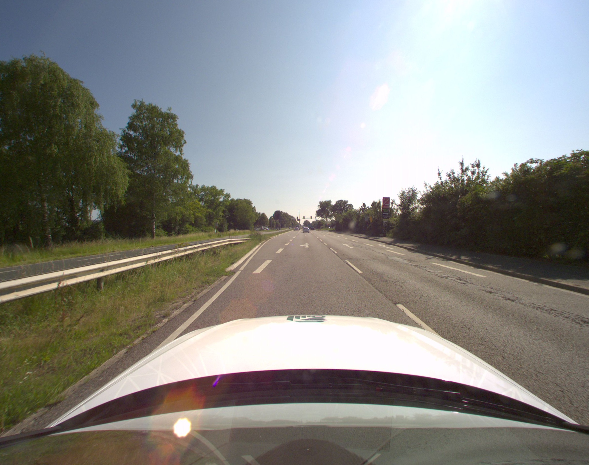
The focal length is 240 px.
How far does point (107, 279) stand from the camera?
551 cm

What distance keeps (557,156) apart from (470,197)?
11.8 feet

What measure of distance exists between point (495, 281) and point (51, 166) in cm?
2602

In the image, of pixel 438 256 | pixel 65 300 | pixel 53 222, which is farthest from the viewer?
pixel 53 222

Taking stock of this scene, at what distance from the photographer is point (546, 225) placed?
9274 mm

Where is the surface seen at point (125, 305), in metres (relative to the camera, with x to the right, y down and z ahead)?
(-3.55, 1.50, 5.16)

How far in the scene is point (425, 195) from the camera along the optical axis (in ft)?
59.4

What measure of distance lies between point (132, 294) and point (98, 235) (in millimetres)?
35012

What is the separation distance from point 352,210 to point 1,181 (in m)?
57.3

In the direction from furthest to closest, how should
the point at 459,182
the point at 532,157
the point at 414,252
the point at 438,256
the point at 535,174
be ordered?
the point at 459,182
the point at 414,252
the point at 438,256
the point at 532,157
the point at 535,174

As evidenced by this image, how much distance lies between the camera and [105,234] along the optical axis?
3584 cm

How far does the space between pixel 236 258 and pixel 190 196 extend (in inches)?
969

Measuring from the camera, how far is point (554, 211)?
30.2ft

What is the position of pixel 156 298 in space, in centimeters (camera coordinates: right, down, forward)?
(-312, 147, 554)

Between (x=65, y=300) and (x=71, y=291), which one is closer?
(x=65, y=300)

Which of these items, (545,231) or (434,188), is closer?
(545,231)

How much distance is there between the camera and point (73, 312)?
4551 millimetres

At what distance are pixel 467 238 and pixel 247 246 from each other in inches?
549

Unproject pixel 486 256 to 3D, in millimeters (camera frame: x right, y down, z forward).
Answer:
(9323, 1129, 11133)

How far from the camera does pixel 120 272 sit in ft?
19.4

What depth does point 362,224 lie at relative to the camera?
47282 millimetres

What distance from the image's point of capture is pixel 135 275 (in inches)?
267

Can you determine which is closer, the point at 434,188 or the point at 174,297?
the point at 174,297
